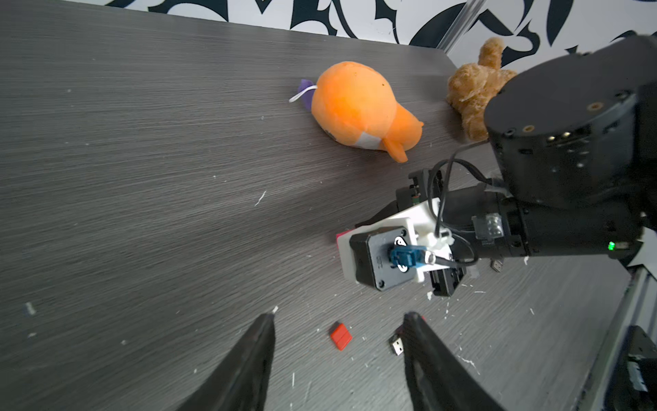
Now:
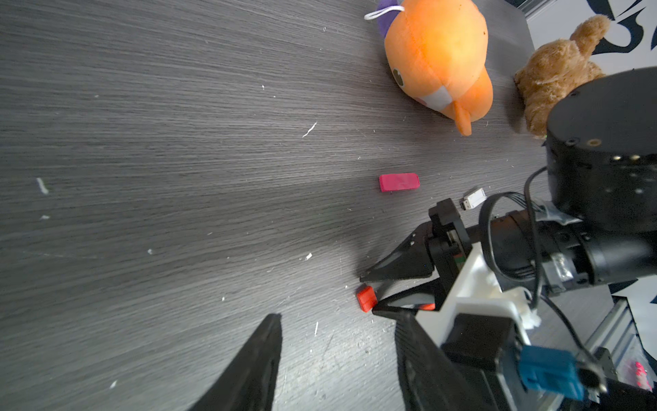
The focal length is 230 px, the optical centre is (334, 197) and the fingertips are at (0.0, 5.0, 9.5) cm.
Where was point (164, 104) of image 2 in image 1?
[131, 214]
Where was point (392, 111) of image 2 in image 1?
[335, 161]
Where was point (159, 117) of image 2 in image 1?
[127, 226]
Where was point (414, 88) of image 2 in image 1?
[344, 139]
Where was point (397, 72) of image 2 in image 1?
[328, 131]
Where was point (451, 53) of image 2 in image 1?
[359, 107]
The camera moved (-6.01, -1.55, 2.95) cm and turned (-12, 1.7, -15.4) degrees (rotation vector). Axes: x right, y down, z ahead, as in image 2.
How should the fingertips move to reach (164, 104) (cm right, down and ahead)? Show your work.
In image 1: (131, 214)
Lens distortion: small
With the camera's turn undone = (131, 214) rotated by (12, -1.7, 15.4) degrees = (121, 107)
Disparity in x = 121 - 164 = -43 px
Pixels from centre = 121 - 334 = -213 px
Depth = (focal length * move right - pixels from centre * move ahead) / disparity = (230 * (-6.01) - (-213) * 2.95) / (-43) = (-1382.3 - (-628.35)) / (-43) = -753.95 / (-43) = 17.5 cm
Right of the camera ≈ -13.0 cm
Down from the camera ≈ -6.7 cm
Offset = (right, down, depth) - fingertips = (-13.0, -6.7, 17.5) - (0.0, 5.0, 9.5) = (-13.0, -11.7, 8.0) cm
Would the fingertips close on that exact spot? no
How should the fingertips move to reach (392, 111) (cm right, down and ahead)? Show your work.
In image 1: (335, 161)
Lens distortion: small
With the camera's turn undone = (335, 161) rotated by (12, -1.7, 15.4) degrees = (345, 111)
Disparity in x = 345 - 392 = -47 px
Pixels from centre = 345 - 334 = 11 px
Depth = (focal length * move right - pixels from centre * move ahead) / disparity = (230 * (-6.01) - 11 * 2.95) / (-47) = (-1382.3 - 32.45) / (-47) = -1414.75 / (-47) = 30.1 cm
Right of the camera ≈ 7.5 cm
Down from the camera ≈ -10.5 cm
Offset = (right, down, depth) - fingertips = (7.5, -10.5, 30.1) - (0.0, 5.0, 9.5) = (7.5, -15.5, 20.6) cm
Would the fingertips close on that exact spot? no
